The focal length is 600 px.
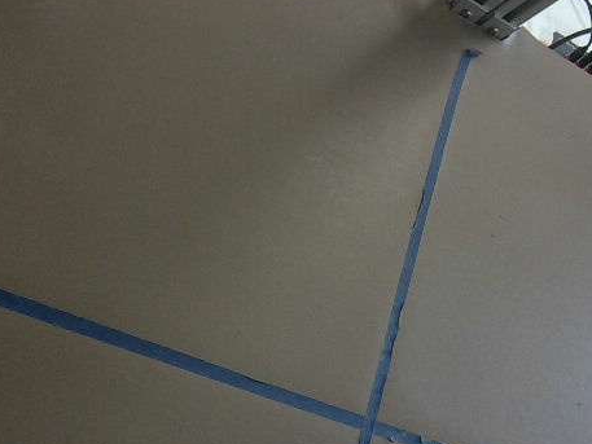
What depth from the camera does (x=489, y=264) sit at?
20.35 inches

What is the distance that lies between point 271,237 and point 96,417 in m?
0.167

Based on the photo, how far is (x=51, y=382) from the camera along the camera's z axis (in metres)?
0.377

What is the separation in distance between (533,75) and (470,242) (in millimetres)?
189

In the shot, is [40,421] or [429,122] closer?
[40,421]

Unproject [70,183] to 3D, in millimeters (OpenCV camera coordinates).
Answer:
(-148, -26, 401)

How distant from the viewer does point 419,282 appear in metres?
0.488

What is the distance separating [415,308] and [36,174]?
0.968 feet

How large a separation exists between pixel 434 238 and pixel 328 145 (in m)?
0.119

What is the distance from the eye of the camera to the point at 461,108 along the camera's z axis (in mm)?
536

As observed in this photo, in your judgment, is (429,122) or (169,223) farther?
(429,122)

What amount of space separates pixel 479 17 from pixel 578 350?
1.037ft

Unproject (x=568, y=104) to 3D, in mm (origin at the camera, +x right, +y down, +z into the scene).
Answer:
(269, -117, 587)

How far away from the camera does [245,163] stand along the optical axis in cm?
44.9

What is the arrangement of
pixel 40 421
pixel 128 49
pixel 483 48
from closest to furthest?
pixel 40 421
pixel 128 49
pixel 483 48

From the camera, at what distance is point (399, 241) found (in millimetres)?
488

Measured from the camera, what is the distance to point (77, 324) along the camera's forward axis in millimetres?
388

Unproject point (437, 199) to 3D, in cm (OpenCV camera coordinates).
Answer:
(12.0, -1.9, 50.8)

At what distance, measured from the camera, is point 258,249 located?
44.2 cm

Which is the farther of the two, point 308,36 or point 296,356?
point 308,36

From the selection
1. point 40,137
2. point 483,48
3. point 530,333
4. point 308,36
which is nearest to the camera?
point 40,137

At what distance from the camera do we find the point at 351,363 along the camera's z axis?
1.488ft

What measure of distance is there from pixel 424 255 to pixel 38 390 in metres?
0.299
